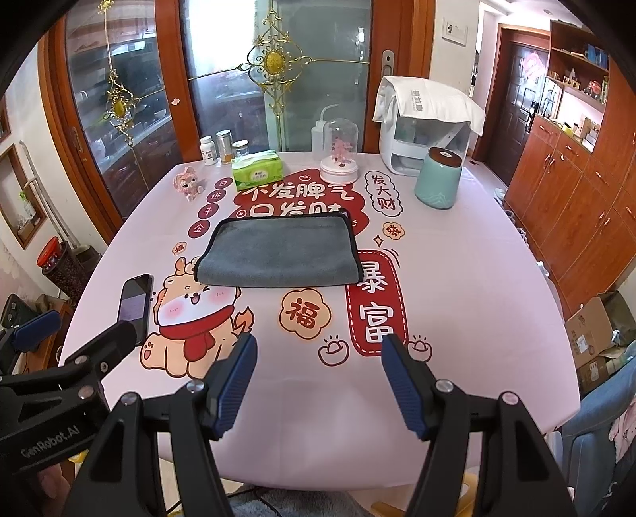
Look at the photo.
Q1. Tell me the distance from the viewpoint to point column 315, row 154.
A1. 0.711m

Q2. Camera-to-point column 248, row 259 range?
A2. 0.437m

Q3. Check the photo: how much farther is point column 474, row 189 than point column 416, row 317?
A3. 0.269m

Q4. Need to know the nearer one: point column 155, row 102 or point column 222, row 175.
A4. point column 222, row 175

